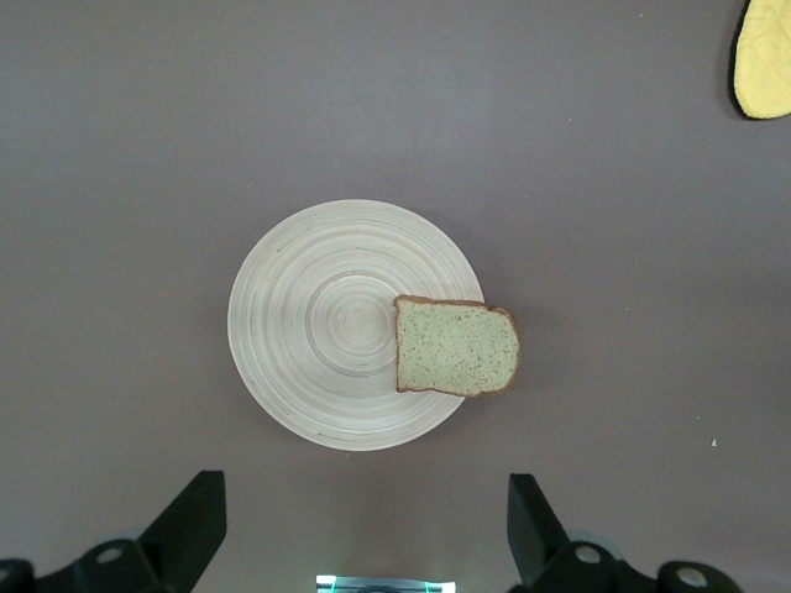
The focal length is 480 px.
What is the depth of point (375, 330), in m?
0.578
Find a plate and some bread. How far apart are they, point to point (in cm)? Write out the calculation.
Plate: at (312, 311), depth ≈ 57.1 cm
Bread: at (460, 349), depth ≈ 53.7 cm
Difference across the image ≈ 17.7 cm
Depth difference = 57.1 − 53.7 = 3.4 cm
Distance = √(difference across the image² + depth difference²) = √(17.7² + 3.4²) = 18.0 cm
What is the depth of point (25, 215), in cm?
55.8
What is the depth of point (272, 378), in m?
0.572
